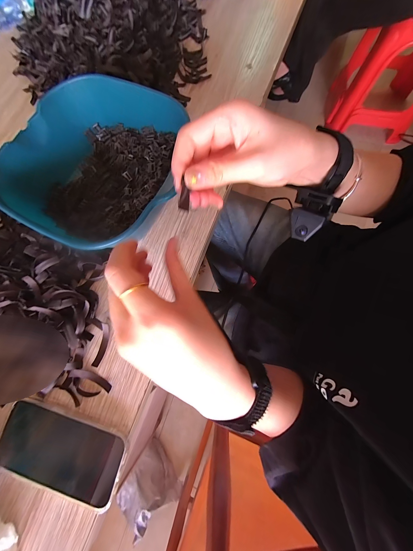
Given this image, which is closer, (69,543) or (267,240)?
(69,543)

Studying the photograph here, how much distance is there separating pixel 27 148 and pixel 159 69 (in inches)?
10.06

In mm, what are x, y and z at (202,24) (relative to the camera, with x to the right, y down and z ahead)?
(-7, -482, 391)

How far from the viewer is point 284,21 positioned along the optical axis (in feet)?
1.28

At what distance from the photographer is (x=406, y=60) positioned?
3.498 ft

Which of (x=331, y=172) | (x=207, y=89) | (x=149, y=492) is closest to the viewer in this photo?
(x=331, y=172)

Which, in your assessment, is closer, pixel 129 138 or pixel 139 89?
pixel 139 89

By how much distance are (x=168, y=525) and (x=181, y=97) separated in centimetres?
141.4

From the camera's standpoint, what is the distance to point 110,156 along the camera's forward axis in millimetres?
318

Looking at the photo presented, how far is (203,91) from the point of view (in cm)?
35.7

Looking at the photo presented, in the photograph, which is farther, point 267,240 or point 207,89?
point 267,240

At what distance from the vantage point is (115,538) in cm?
85.9

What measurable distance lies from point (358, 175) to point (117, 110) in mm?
322

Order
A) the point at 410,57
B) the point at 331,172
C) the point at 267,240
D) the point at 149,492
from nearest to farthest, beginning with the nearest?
the point at 331,172 < the point at 267,240 < the point at 149,492 < the point at 410,57

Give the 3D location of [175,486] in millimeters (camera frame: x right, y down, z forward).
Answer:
(-119, 807, 867)

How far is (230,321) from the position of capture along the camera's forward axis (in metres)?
0.43

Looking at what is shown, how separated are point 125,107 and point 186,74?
159 mm

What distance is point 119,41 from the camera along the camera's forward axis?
0.33 meters

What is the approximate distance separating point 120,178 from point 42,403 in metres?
0.30

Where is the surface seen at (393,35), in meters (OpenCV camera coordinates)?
(0.696, -0.899, 0.776)

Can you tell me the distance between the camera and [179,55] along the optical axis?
14.41 inches

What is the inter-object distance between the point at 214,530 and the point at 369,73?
4.837 feet

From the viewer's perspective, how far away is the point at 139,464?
87.0 centimetres
